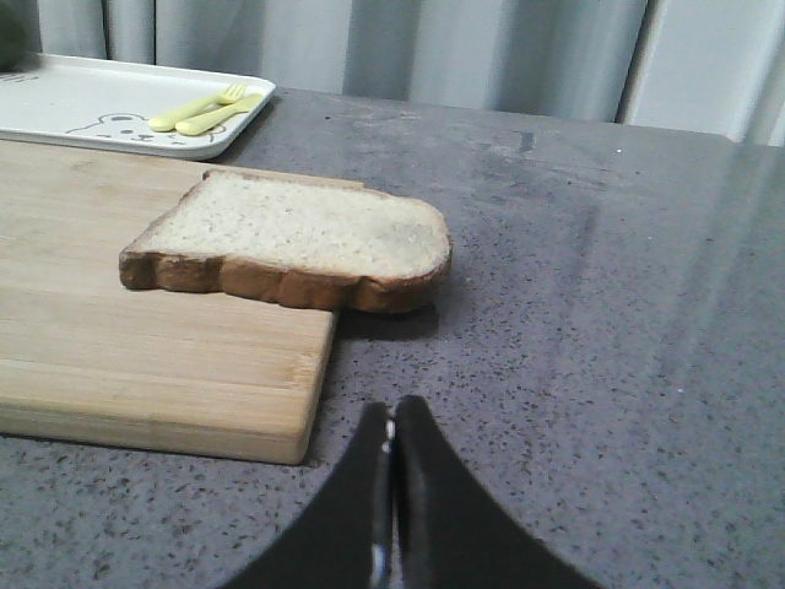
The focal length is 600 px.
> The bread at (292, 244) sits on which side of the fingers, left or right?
Left
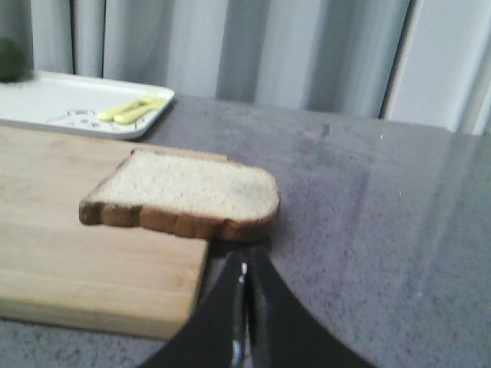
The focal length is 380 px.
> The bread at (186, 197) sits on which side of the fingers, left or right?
Left
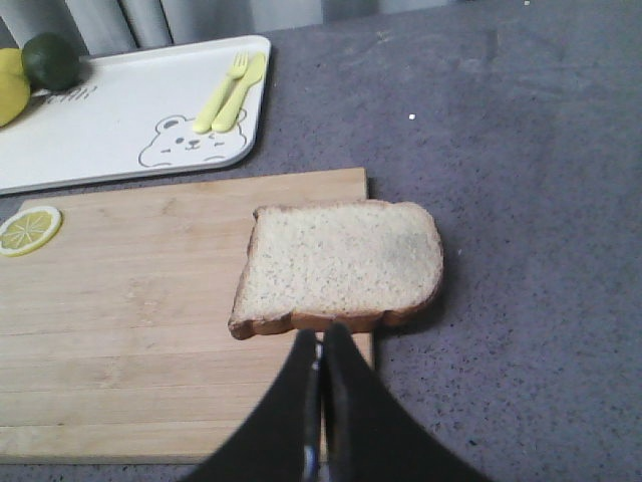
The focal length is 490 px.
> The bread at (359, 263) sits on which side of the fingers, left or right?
Right
